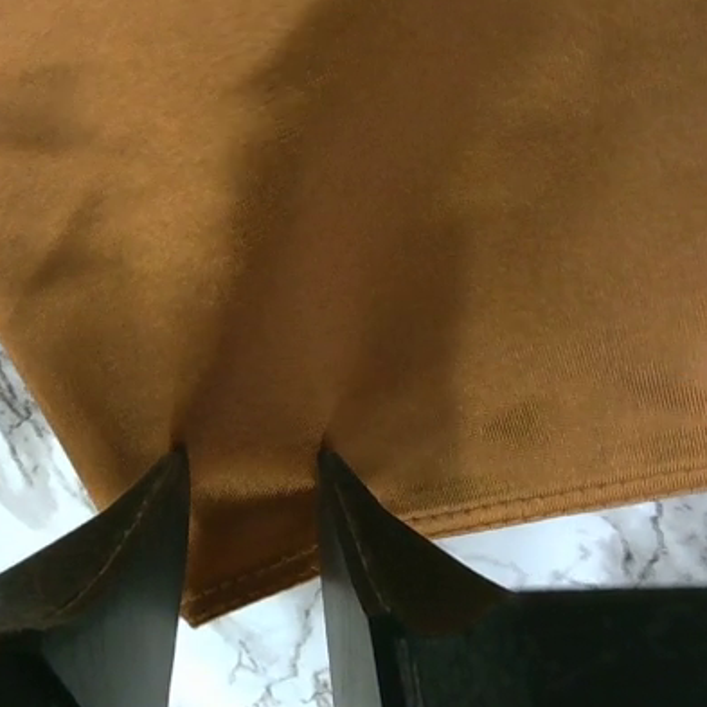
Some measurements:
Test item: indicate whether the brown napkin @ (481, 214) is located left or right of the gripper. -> Right, I think.
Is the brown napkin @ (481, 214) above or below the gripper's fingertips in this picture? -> In the picture, the brown napkin @ (481, 214) is above the gripper's fingertips.
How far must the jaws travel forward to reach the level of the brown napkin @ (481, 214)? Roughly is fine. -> 1 cm along the approach axis.
